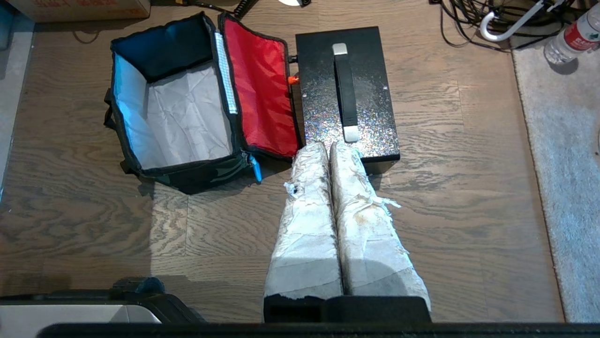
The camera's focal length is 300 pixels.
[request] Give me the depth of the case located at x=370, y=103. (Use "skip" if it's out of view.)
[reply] 52.1 centimetres
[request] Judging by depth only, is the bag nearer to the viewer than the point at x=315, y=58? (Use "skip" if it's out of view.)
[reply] Nope
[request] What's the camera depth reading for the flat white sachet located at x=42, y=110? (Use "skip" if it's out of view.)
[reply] skip
